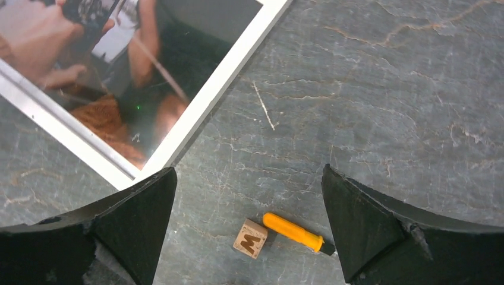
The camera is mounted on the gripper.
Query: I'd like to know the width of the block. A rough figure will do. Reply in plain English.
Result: The true width of the block is 0.03 m.
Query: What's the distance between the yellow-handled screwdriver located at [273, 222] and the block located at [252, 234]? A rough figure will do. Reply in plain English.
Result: The segment joining the yellow-handled screwdriver located at [273, 222] and the block located at [252, 234] has a length of 0.03 m.
